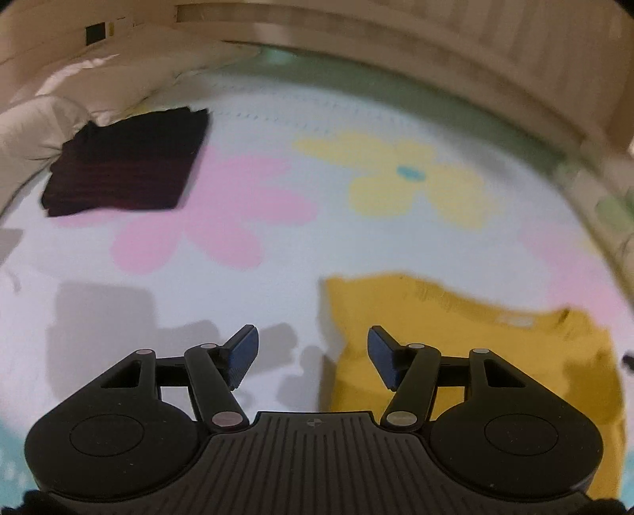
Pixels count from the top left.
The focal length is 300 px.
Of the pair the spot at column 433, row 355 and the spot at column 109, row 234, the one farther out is the spot at column 109, row 234.
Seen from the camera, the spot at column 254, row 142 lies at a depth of 36.1 cm.
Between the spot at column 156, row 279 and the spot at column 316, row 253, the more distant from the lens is the spot at column 316, row 253.
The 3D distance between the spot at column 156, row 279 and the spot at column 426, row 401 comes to 20.6 cm.
